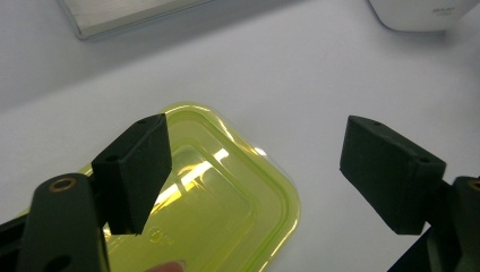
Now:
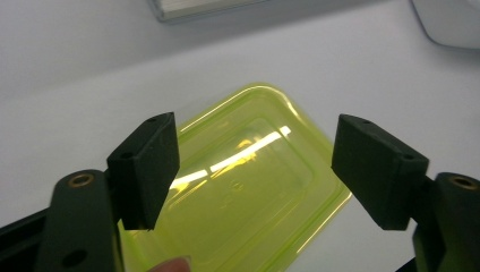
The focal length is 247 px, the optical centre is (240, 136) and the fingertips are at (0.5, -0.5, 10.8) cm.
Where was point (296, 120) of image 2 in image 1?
[230, 143]
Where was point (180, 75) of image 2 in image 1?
[103, 100]
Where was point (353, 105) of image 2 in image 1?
[306, 114]
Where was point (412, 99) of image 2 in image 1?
[371, 94]
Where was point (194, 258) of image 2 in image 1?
out of view
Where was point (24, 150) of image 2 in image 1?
out of view
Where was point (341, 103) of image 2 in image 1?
[292, 113]
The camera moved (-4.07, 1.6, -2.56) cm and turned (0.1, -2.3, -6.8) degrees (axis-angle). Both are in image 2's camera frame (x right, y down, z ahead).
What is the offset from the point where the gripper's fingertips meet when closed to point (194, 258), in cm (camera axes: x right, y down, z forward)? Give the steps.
In image 1: out of view, so can't triangulate
Depth by eye: about 18.0 cm
Right of the camera = (x - centre x) * depth / focal length = (194 - 240) * 18.0 / 247 = -3.4 cm
Down from the camera = (y - centre y) * depth / focal length = (258 - 136) * 18.0 / 247 = 8.9 cm
From the fingertips = (right, down, depth) - fingertips = (-3.4, 8.9, 18.0) - (0.5, -0.5, 10.8) = (-3.9, 9.4, 7.2) cm
Would the fingertips close on that exact spot? no
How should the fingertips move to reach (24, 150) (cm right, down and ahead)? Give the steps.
In image 1: out of view, so can't triangulate
Depth by eye: about 19.0 cm
Right of the camera: about -16.8 cm
Down from the camera: about 1.1 cm
From the fingertips = (right, down, depth) - fingertips = (-16.8, 1.1, 19.0) - (0.5, -0.5, 10.8) = (-17.3, 1.6, 8.2) cm
Would the fingertips close on that exact spot? no
